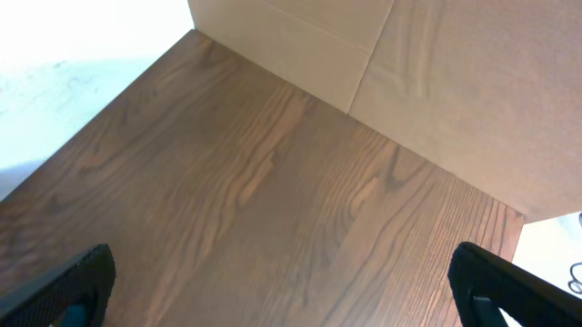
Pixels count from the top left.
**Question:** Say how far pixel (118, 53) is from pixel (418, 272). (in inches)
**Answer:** Approximately 26.6 inches.

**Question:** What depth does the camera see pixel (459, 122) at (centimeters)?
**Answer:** Pixel (459, 122) sits about 46.1 centimeters away.

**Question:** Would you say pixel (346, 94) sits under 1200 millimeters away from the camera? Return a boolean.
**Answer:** True

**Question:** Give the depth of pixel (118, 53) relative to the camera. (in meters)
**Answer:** Looks like 0.555 meters.

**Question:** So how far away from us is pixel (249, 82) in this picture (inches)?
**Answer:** It's roughly 25.1 inches from the lens.

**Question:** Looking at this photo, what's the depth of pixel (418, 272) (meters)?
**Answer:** Depth: 0.498 meters.

